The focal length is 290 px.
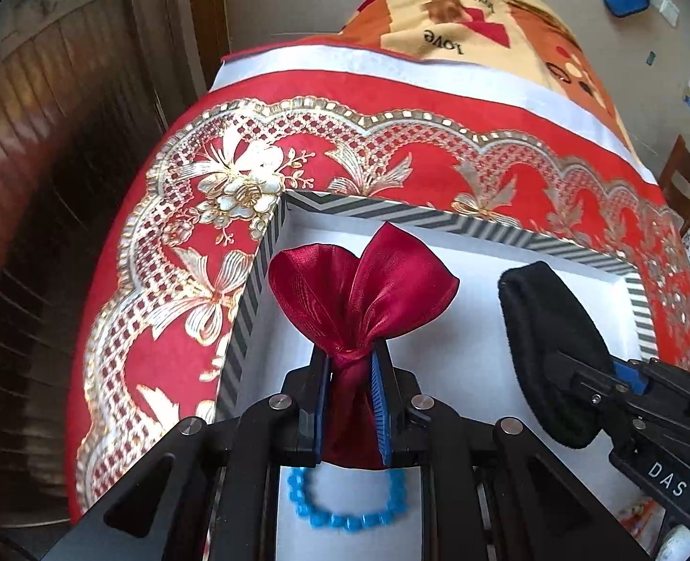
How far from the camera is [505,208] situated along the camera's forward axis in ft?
0.775

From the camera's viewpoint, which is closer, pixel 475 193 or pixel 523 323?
pixel 523 323

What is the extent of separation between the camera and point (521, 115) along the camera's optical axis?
0.242 metres

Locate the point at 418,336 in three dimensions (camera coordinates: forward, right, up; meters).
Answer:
(0.175, 0.045, -0.035)

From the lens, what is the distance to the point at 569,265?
199 millimetres

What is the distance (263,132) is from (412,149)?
13.1 centimetres

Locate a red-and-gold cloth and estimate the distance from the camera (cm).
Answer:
[171, 260], 18.9 cm

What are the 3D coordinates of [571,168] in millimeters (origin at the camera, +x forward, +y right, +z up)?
(245, 258, 128)

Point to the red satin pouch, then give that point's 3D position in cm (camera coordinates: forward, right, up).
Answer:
(352, 299), at (12.0, 0.3, -0.8)

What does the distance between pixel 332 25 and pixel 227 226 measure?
1.722 ft

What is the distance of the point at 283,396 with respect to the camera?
0.256ft

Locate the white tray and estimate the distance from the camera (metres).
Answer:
(476, 270), 0.200 metres

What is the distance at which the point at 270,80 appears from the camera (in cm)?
23.5

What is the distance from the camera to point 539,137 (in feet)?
0.790

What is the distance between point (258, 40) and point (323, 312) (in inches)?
25.46

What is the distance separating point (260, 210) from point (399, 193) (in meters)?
0.111

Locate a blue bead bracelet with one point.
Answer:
(348,504)

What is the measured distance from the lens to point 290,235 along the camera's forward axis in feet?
0.630

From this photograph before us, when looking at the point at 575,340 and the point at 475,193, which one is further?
the point at 475,193

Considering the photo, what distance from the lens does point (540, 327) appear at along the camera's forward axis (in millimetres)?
115

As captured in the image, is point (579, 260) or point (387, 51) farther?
point (387, 51)
